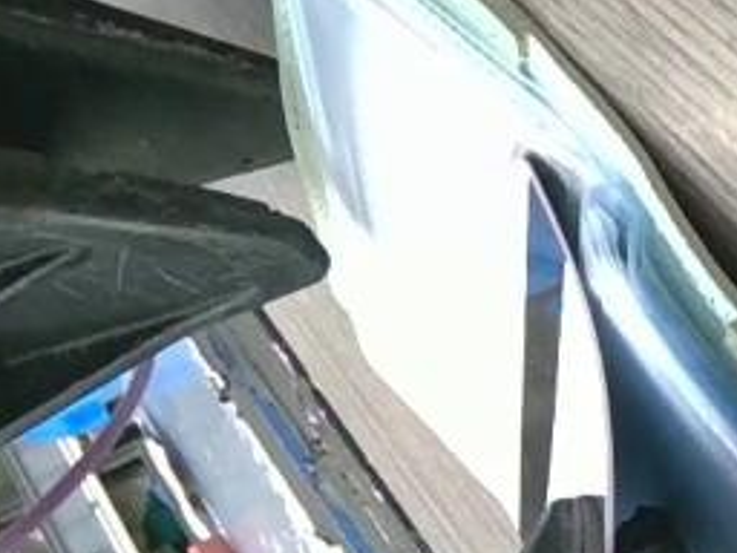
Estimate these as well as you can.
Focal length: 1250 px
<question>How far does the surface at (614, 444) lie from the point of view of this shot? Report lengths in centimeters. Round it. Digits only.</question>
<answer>14</answer>
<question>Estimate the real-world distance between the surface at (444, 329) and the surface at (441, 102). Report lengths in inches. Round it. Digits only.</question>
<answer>2</answer>
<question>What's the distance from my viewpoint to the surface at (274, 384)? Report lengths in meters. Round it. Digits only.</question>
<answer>0.42</answer>
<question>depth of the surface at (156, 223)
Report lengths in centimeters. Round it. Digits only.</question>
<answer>20</answer>
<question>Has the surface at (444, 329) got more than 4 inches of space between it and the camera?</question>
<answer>yes</answer>
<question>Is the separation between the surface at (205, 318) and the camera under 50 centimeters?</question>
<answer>yes</answer>
